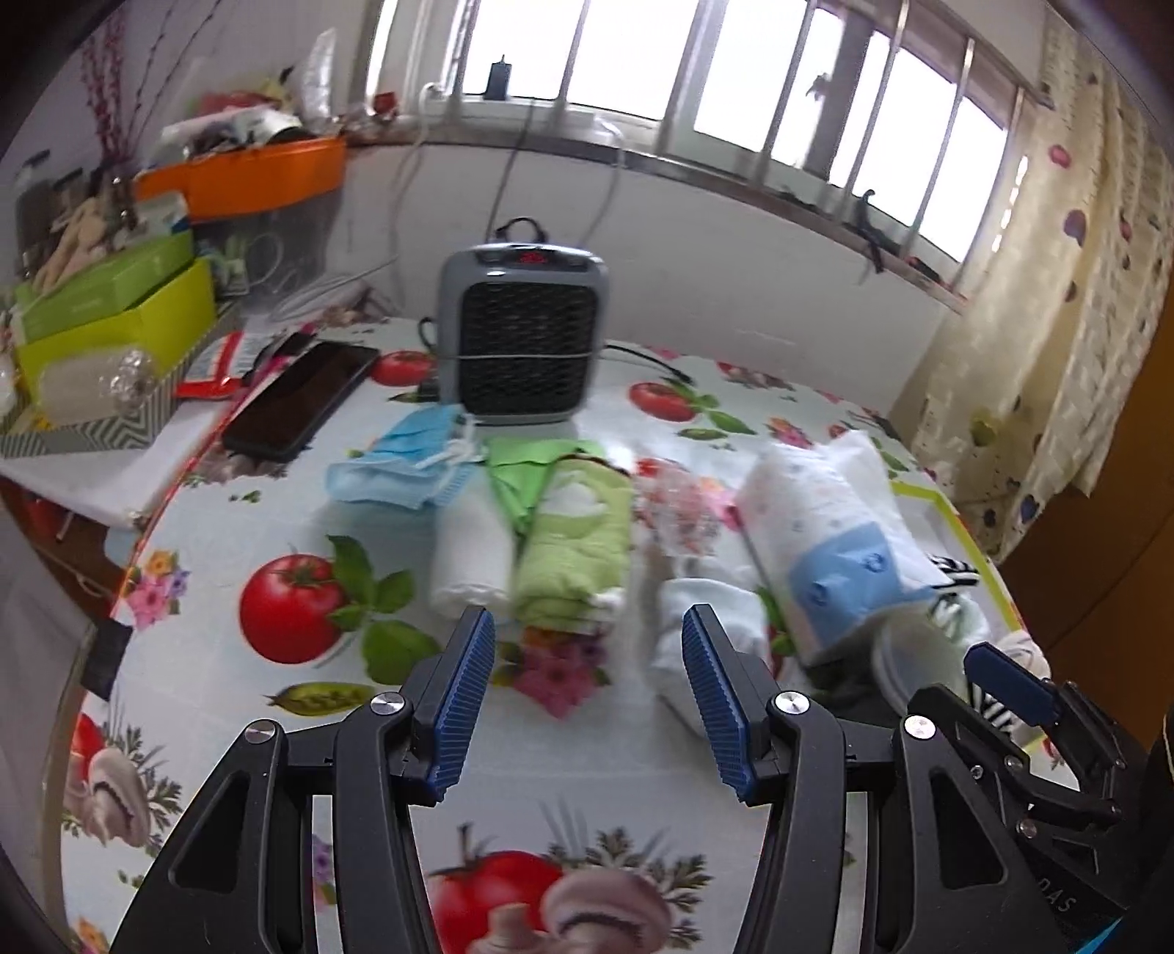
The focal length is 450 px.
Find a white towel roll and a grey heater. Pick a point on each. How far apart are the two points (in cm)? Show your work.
White towel roll: at (475, 534), depth ≈ 22.7 cm
Grey heater: at (519, 312), depth ≈ 26.9 cm
Gap in the image plane ≈ 13.7 cm
Depth gap = 26.9 - 22.7 = 4.2 cm
Distance = √(gap in the image plane² + depth gap²) = √(13.7² + 4.2²) = 14.3 cm
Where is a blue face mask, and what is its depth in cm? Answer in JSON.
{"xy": [422, 461], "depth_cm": 21.8}
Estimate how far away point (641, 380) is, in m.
0.437
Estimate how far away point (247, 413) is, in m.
0.274
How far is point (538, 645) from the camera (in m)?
0.216
